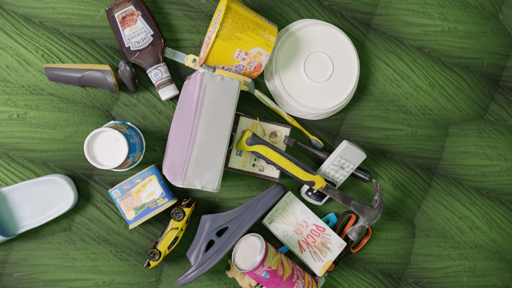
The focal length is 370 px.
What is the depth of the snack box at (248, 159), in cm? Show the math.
Opposite edges: (263, 119), (250, 174)
Actual size across the view ≈ 11.3 cm
Size in the image = √((263 - 250)² + (174 - 119)²) = 57 px
Distance from the camera = focal length · actual size / size in the image = 370 · 11.3 / 57 = 73.4 cm
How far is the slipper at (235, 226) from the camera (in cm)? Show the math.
Opposite edges: (276, 183), (178, 284)
Actual size across the view ≈ 27.2 cm
Size in the image = √((276 - 178)² + (284 - 183)²) = 141 px
Distance from the camera = focal length · actual size / size in the image = 370 · 27.2 / 141 = 71.4 cm
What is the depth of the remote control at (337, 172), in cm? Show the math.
Opposite edges: (357, 145), (307, 201)
Actual size across the view ≈ 14.9 cm
Size in the image = √((357 - 307)² + (201 - 145)²) = 75 px
Distance from the camera = focal length · actual size / size in the image = 370 · 14.9 / 75 = 73.5 cm
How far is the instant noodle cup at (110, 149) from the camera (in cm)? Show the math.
Opposite edges: (83, 146), (145, 146)
Actual size across the view ≈ 11.0 cm
Size in the image = 145 - 83 = 62 px
Distance from the camera = focal length · actual size / size in the image = 370 · 11.0 / 62 = 65.6 cm
